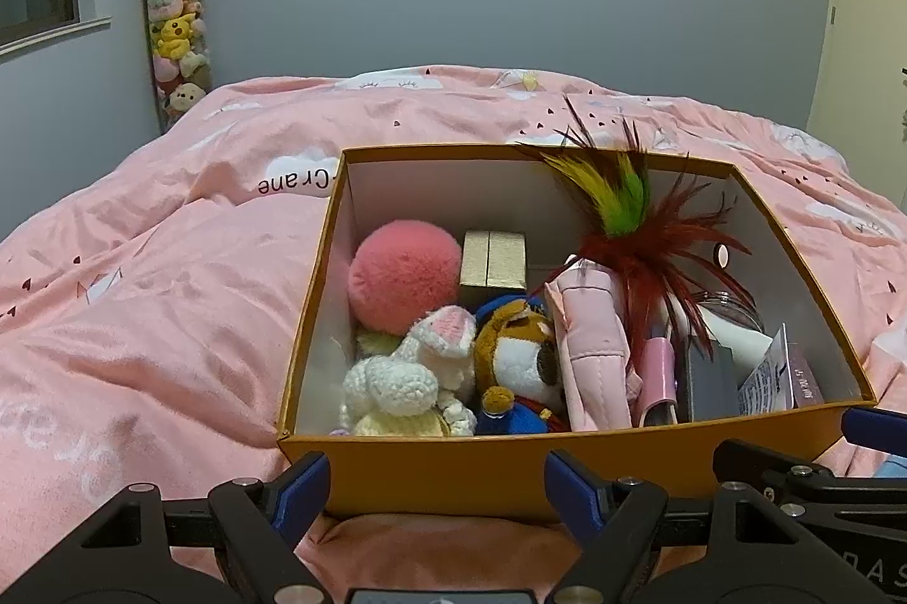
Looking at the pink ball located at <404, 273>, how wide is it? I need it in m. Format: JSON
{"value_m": 0.070}
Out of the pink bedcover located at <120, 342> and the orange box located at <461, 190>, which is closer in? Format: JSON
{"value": "pink bedcover"}
